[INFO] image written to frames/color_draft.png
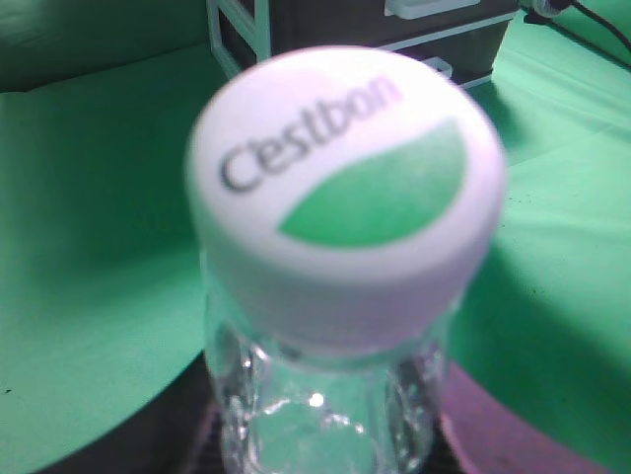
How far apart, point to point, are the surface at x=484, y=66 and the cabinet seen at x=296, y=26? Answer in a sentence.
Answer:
In the real scene, the surface at x=484, y=66 and the cabinet seen at x=296, y=26 are separated by 312 millimetres, point to point.
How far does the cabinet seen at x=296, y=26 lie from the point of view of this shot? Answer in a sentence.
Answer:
The cabinet seen at x=296, y=26 appears at a camera distance of 476 millimetres.
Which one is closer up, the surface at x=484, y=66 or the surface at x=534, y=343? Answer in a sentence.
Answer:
Looking at the surface at x=484, y=66 and the surface at x=534, y=343, what sits nearer the lens is the surface at x=534, y=343.
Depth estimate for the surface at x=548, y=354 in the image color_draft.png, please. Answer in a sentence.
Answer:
The distance between the lens and the surface at x=548, y=354 in the image color_draft.png is 425 millimetres.
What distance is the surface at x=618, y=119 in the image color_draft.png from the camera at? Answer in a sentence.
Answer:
Relative to the camera, the surface at x=618, y=119 in the image color_draft.png sits at a depth of 642 millimetres.
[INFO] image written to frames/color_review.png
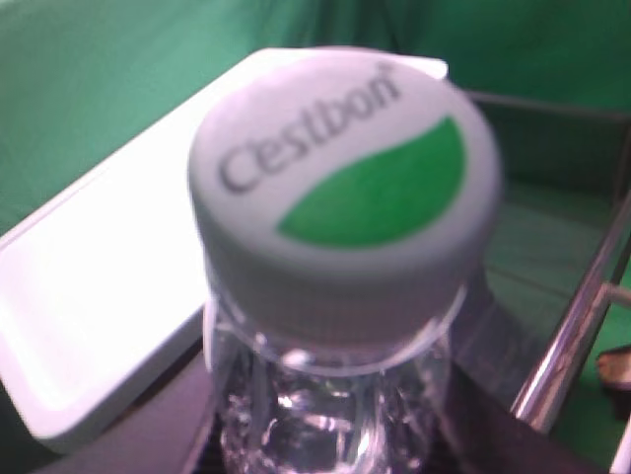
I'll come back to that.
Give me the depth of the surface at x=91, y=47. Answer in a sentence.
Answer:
The surface at x=91, y=47 lies at roughly 441 millimetres from the camera.
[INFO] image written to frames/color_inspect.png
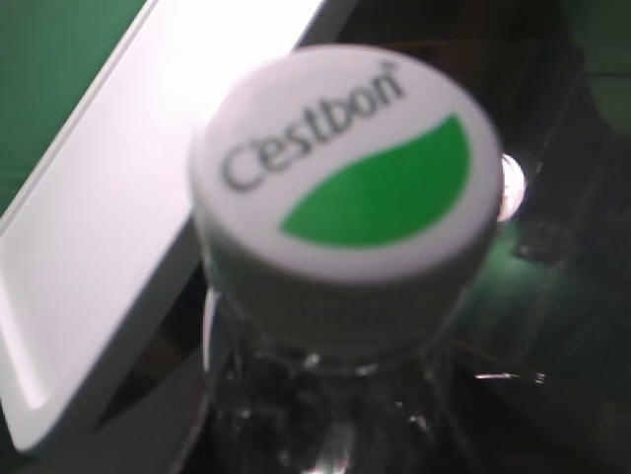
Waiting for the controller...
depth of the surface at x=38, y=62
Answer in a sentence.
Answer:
The surface at x=38, y=62 lies at roughly 369 millimetres from the camera.
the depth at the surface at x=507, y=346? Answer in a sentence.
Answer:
The camera's distance to the surface at x=507, y=346 comes out to 360 millimetres.
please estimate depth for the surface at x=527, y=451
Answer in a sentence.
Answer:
From the viewpoint of this photo, the surface at x=527, y=451 is 66 millimetres away.
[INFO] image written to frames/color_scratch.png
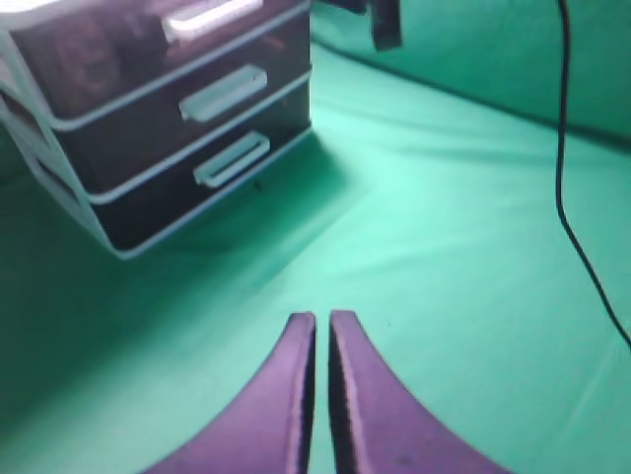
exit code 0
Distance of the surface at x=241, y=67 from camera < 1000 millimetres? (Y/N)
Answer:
Y
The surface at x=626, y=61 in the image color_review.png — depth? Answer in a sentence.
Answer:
The camera depth at the surface at x=626, y=61 in the image color_review.png is 469 millimetres.
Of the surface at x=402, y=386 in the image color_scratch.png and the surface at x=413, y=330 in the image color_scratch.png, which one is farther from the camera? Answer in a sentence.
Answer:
Of the surface at x=413, y=330 in the image color_scratch.png and the surface at x=402, y=386 in the image color_scratch.png, the more distant from the viewpoint is the surface at x=413, y=330 in the image color_scratch.png.
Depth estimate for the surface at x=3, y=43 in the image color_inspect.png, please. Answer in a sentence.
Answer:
Relative to the camera, the surface at x=3, y=43 in the image color_inspect.png sits at a depth of 359 millimetres.
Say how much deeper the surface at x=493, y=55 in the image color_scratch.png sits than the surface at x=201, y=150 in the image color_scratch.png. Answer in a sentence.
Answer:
The additional distance from the camera to the surface at x=493, y=55 in the image color_scratch.png, beyond the surface at x=201, y=150 in the image color_scratch.png, is 122 millimetres.
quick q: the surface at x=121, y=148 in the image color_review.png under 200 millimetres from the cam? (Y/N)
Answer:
N
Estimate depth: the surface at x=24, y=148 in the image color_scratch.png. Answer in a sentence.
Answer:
The camera's distance to the surface at x=24, y=148 in the image color_scratch.png comes out to 646 millimetres.
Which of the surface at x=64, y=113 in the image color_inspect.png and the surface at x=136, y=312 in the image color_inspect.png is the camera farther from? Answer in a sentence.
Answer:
In terms of distance to the camera, between the surface at x=64, y=113 in the image color_inspect.png and the surface at x=136, y=312 in the image color_inspect.png the larger belongs to the surface at x=64, y=113 in the image color_inspect.png.
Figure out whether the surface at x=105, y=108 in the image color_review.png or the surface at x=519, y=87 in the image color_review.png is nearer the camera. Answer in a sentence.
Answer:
Of the surface at x=519, y=87 in the image color_review.png and the surface at x=105, y=108 in the image color_review.png, the shallower in depth is the surface at x=105, y=108 in the image color_review.png.
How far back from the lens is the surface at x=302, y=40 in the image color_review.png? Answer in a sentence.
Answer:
Seen from the camera, the surface at x=302, y=40 in the image color_review.png lies at a depth of 591 millimetres.
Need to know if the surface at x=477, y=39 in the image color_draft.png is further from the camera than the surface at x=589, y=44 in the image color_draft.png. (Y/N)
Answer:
N
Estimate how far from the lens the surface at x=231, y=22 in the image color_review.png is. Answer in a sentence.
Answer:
The surface at x=231, y=22 in the image color_review.png lies at roughly 522 millimetres from the camera.
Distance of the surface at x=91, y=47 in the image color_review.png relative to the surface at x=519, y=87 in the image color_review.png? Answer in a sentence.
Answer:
In the real scene, the surface at x=519, y=87 in the image color_review.png and the surface at x=91, y=47 in the image color_review.png are separated by 454 millimetres, point to point.
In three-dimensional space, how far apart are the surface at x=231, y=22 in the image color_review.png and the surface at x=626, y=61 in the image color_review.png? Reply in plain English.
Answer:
Straight-line distance, the surface at x=231, y=22 in the image color_review.png to the surface at x=626, y=61 in the image color_review.png: 397 millimetres.
